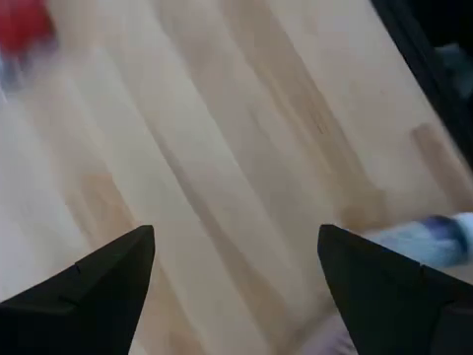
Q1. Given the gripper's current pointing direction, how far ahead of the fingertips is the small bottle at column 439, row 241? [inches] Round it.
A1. 3 in

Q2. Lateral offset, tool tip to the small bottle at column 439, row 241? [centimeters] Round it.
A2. 13 cm right

